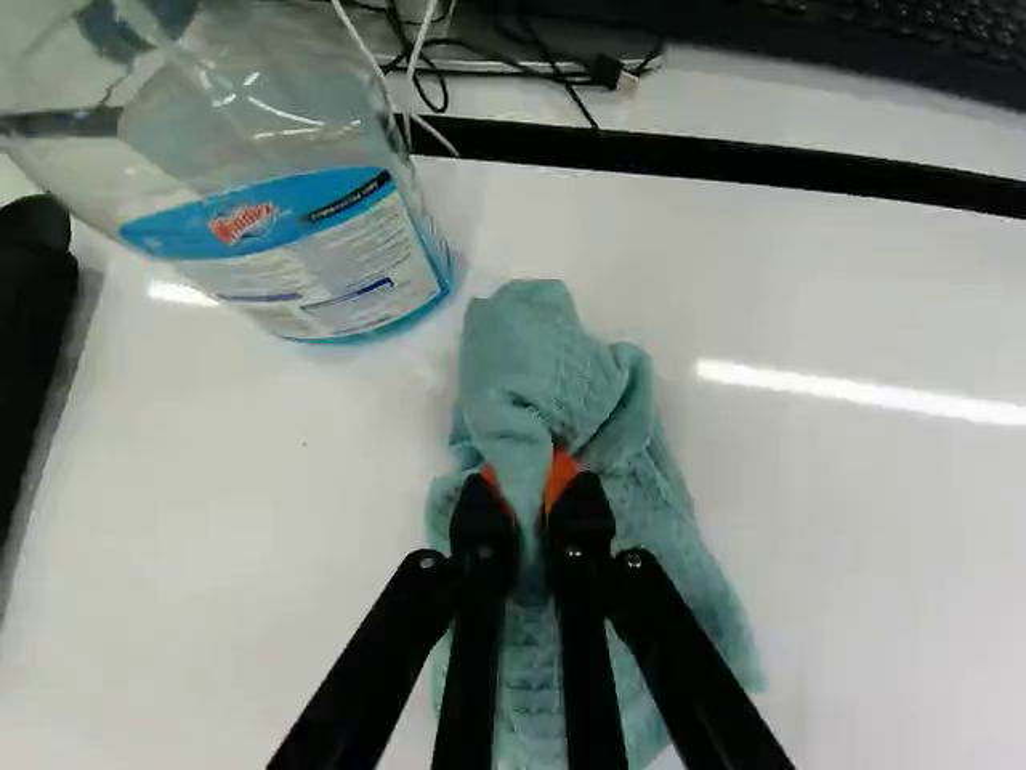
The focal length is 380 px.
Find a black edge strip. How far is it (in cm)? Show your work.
Location: (483, 140)
Edges: (724, 180), (728, 142)
Size in the image = √((728 - 724)² + (180 - 142)²) = 38 px
Actual size ≈ 2.4 cm
Depth = focal length × actual size / size in the image = 380 × 2.4 / 38 = 24.0 cm
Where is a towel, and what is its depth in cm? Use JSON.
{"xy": [539, 384], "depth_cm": 14.7}
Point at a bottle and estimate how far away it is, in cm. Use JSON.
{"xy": [215, 132], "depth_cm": 10.4}
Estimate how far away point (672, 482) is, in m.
0.178
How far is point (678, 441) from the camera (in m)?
0.214
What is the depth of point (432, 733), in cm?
18.7
